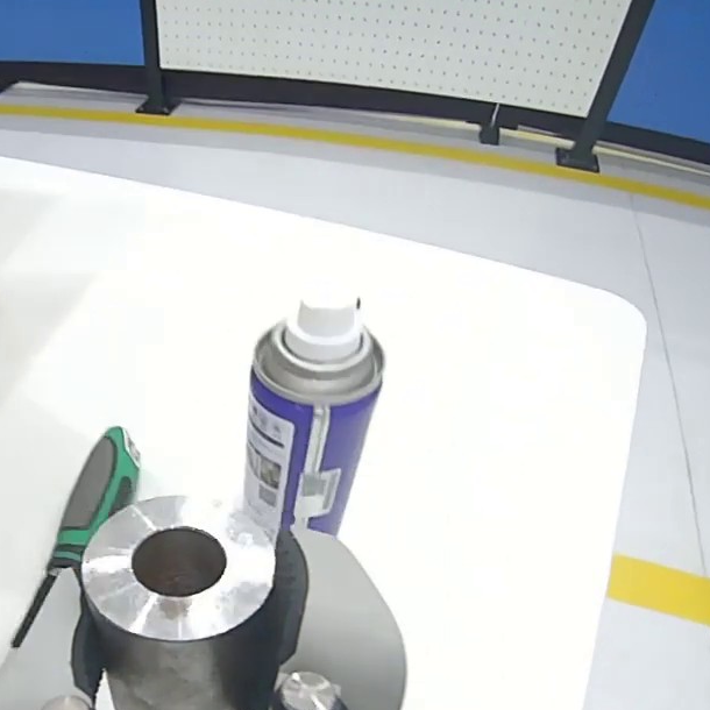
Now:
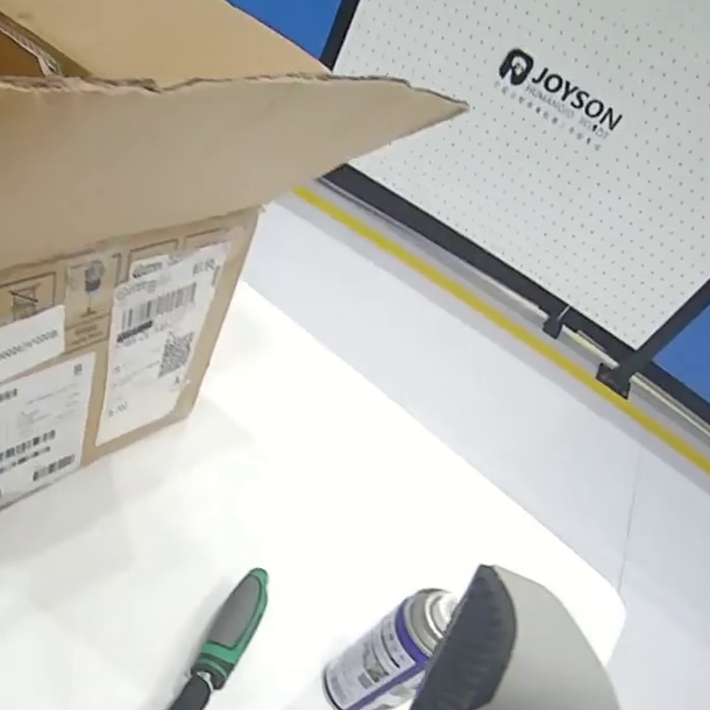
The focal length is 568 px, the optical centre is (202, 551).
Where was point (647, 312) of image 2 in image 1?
[581, 72]
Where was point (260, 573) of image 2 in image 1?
[114, 432]
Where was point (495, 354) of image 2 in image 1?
[439, 186]
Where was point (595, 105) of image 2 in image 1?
out of view
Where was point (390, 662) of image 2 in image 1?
[274, 448]
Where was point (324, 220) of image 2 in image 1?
[211, 136]
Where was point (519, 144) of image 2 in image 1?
out of view
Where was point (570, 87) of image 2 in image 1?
out of view
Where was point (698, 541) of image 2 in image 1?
out of view
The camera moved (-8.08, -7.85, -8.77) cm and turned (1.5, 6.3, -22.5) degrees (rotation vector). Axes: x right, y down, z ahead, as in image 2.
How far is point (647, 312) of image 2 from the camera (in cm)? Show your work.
In image 1: (581, 72)
Lens distortion: too large to triangulate
Estimated depth ≈ 186.5 cm
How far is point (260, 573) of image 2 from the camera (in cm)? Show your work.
In image 1: (114, 432)
Lens distortion: small
With the camera's turn undone = (114, 432) rotated by (-1.5, -6.3, 22.5) degrees = (102, 408)
Disparity in y = 408 - 573 = -165 px
Pixels from centre = 408 - 551 = -143 px
Depth = (focal length × move down - pixels from centre × move ahead) / disparity = (568 × (-7.85) - (-143) × (-8.77)) / (-165) = (-4458.8 - 1254.11) / (-165) = -5712.91 / (-165) = 34.6 cm
